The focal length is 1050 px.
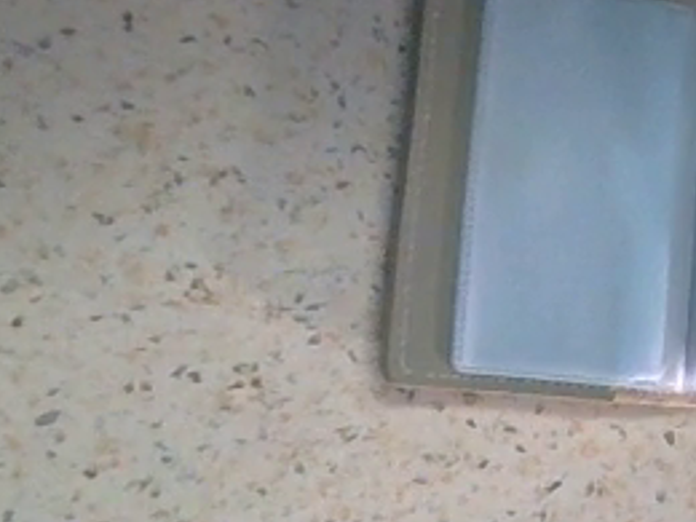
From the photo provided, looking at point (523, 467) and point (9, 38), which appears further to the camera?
point (523, 467)

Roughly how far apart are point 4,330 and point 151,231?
0.112 ft

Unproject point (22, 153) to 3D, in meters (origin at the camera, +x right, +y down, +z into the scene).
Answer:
(-0.065, -0.022, 0.217)

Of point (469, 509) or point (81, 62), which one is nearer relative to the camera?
point (81, 62)

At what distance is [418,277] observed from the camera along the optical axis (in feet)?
0.76

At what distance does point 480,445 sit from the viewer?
0.797 feet

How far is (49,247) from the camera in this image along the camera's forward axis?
21.8 cm

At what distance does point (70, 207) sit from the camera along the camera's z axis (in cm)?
21.9

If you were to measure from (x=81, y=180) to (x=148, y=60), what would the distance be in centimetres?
2.9

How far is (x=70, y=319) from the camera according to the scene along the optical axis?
0.719ft

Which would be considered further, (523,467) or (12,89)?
(523,467)

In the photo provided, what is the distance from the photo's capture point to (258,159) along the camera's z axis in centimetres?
22.9

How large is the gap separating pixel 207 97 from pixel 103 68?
0.02 m

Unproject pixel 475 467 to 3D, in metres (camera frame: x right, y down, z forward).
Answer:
(0.030, 0.047, 0.243)

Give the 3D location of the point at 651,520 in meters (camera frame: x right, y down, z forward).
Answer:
(0.075, 0.063, 0.255)

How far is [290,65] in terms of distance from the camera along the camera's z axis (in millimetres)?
231

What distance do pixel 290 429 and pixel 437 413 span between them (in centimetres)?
3.4

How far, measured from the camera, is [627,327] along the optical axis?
244mm

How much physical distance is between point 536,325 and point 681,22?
85 millimetres

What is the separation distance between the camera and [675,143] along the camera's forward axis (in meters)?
0.25

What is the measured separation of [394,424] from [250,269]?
4.8 centimetres
